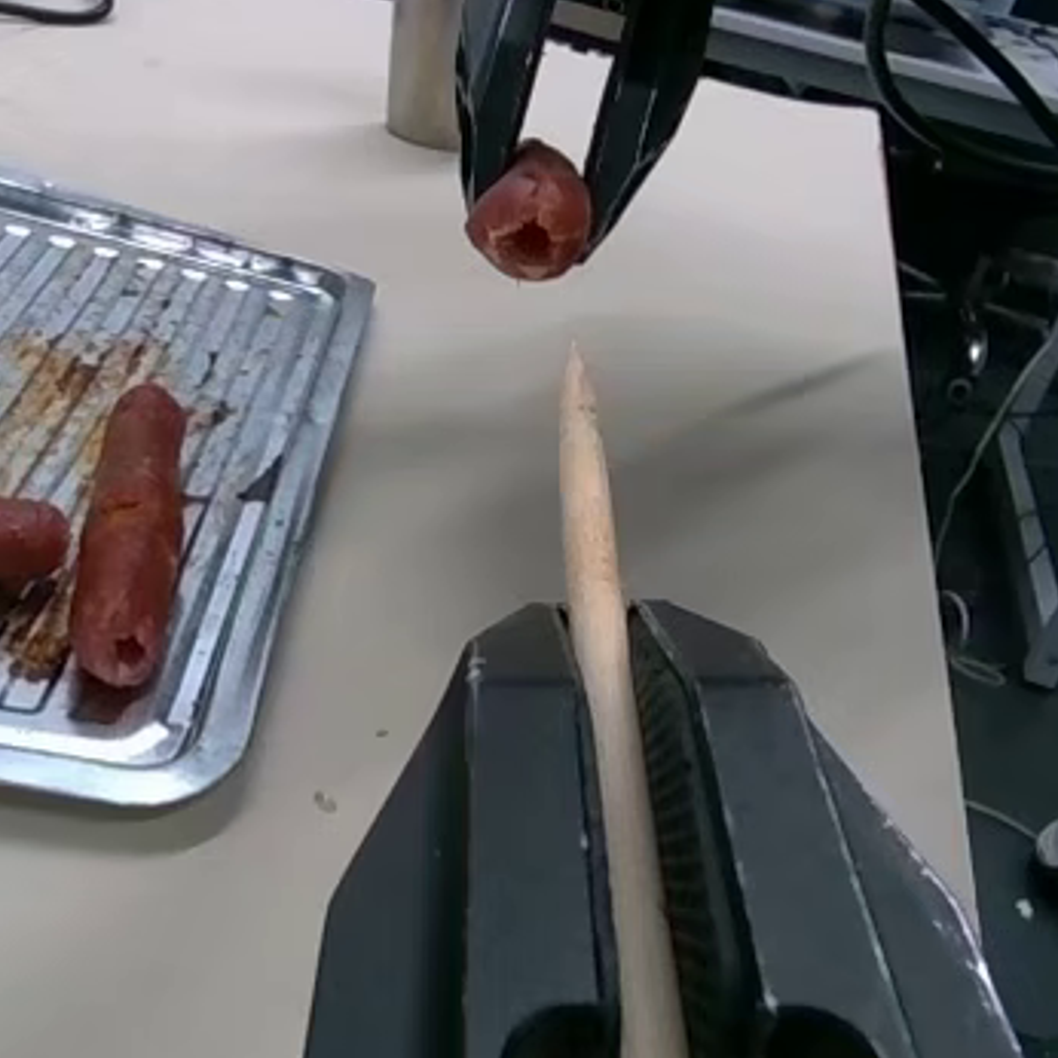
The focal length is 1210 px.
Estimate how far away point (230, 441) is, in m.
0.268
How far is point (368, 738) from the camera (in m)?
0.203
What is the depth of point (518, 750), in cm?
7.3
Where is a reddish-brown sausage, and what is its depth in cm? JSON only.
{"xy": [527, 227], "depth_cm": 21.7}
